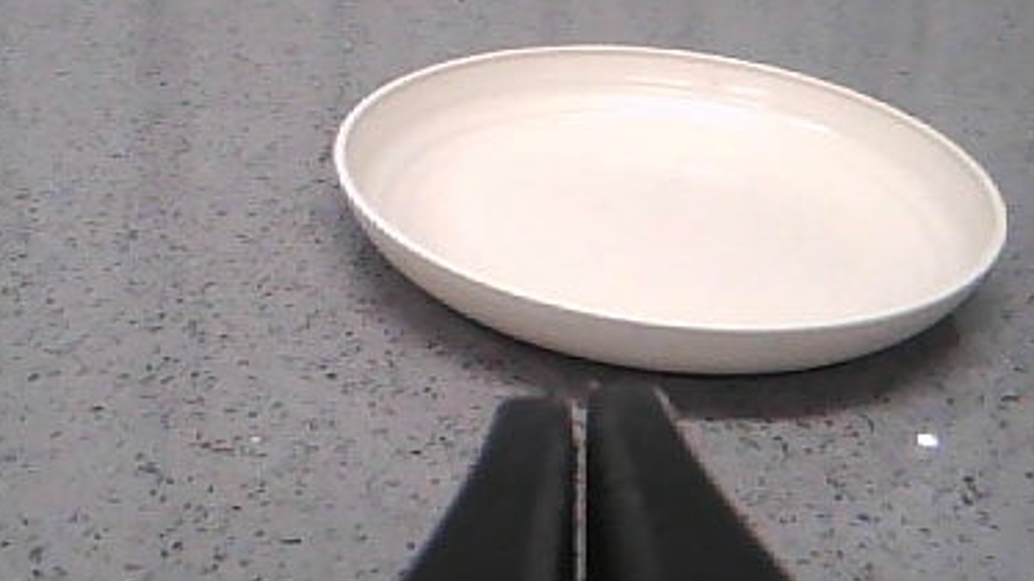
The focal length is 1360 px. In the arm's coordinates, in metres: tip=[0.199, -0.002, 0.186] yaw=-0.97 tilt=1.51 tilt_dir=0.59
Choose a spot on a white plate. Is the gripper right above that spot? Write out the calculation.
White plate: pixel (637, 208)
Spot straight below the gripper: below the picture
Error right in the picture ~ 0.035 m
Error up in the picture ~ 0.280 m
Picture right, in the arm's axes = (cos(yaw), sin(yaw)) = (cos(-0.97), sin(-0.97)) = (0.565, -0.825)
Picture up, in the arm's axes = (-sin(yaw), cos(yaw)) = (0.825, 0.565)
Move = error right * picture right + error up * picture up = 0.035 * (0.565, -0.825) + 0.280 * (0.825, 0.565) = (0.251, 0.129) m
Goal = tip + move = (0.199, -0.002) + (0.251, 0.129) = (0.450, 0.127) m
Distance to move = sqrt(0.251**2 + 0.129**2) = 0.282 m
Lined up (within 0.02 m)? 0.282 >= 0.02, so no
